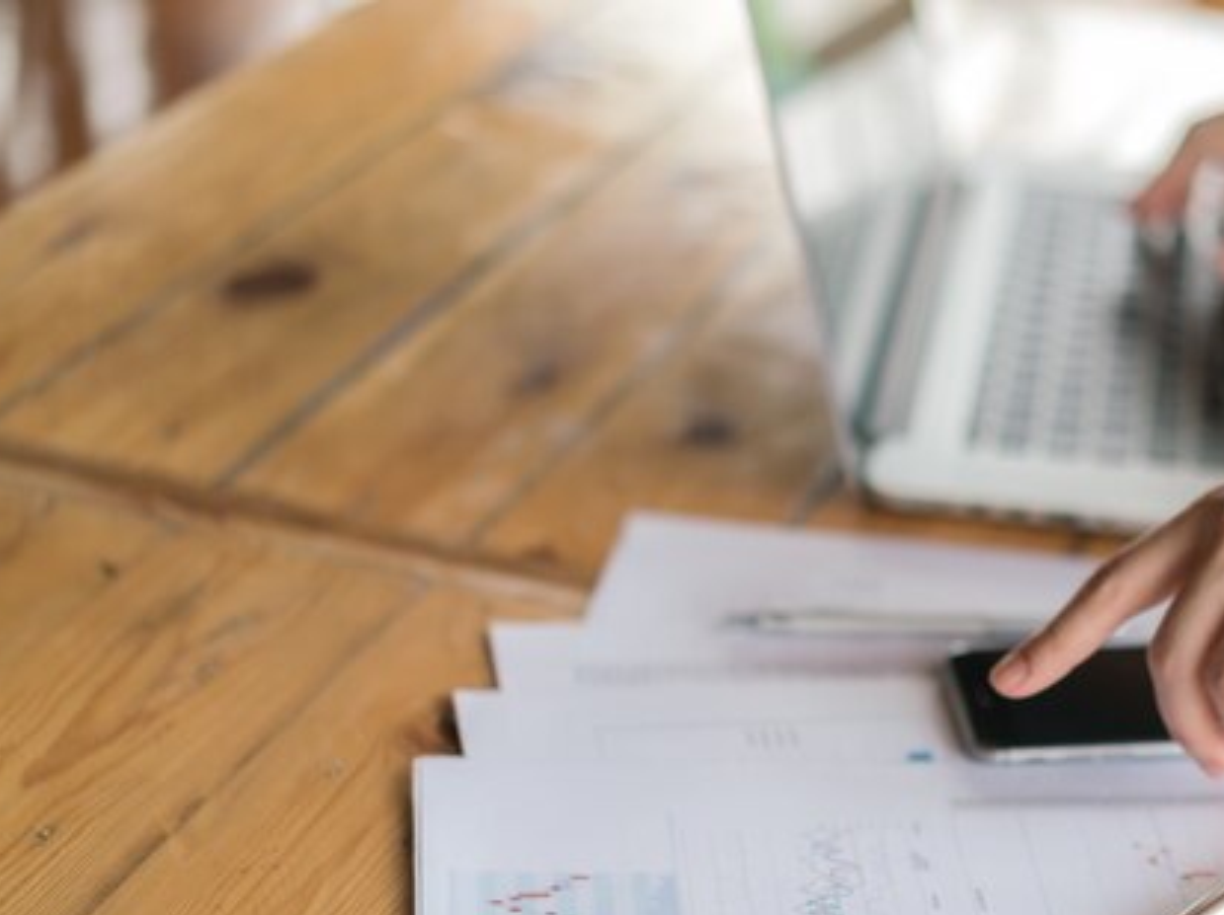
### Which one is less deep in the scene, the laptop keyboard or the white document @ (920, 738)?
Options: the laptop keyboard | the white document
the white document

